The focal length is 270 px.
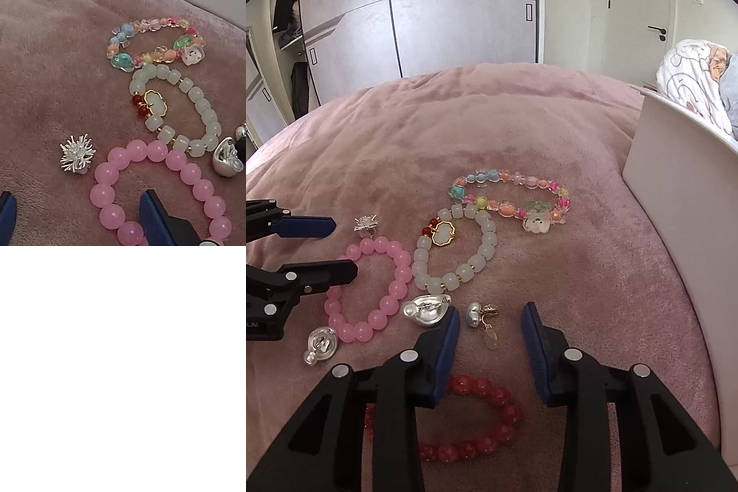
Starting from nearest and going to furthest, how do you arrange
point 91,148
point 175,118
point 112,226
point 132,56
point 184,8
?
point 112,226 < point 91,148 < point 175,118 < point 132,56 < point 184,8

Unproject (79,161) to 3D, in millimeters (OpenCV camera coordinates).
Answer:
(-21, 19, 128)

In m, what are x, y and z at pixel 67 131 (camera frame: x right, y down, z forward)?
(-0.029, 0.004, 0.137)

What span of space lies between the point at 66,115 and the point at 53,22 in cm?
8.5

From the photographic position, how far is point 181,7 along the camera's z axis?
24.8 centimetres

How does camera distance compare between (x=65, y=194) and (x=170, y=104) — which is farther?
(x=170, y=104)

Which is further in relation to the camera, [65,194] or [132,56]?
[132,56]

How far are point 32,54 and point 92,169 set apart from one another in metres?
0.09

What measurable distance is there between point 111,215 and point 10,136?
0.208ft

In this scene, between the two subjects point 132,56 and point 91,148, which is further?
point 132,56

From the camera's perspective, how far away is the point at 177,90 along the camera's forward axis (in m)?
0.18

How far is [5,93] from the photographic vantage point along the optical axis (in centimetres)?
13.7

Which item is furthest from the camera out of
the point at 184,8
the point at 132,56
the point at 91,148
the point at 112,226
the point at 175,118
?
the point at 184,8

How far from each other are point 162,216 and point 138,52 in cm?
12.6

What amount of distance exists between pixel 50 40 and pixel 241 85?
146 mm

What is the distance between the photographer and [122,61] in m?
0.18

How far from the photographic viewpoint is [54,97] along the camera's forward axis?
0.15m

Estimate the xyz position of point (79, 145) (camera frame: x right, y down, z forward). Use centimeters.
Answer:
(-2.2, 1.2, 13.3)

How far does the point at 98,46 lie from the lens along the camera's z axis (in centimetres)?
17.9

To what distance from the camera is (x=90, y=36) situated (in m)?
0.18

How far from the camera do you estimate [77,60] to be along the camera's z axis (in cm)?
16.6

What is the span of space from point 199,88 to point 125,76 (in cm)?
5.4

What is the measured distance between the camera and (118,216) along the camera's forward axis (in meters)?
0.12
